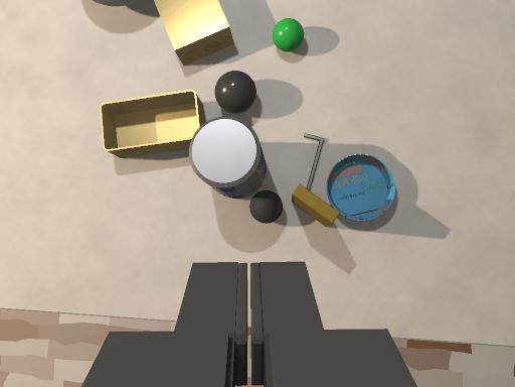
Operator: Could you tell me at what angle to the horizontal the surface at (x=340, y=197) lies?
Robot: 0 deg
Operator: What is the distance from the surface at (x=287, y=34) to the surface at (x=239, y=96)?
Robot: 4 inches
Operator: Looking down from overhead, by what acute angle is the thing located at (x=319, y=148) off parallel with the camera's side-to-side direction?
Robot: 74 deg
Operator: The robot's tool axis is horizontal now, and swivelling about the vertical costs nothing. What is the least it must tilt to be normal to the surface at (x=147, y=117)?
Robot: 90 deg
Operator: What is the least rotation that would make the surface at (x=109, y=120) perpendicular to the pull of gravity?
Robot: 90 deg
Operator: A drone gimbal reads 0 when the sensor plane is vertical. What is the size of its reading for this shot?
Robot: 82 deg
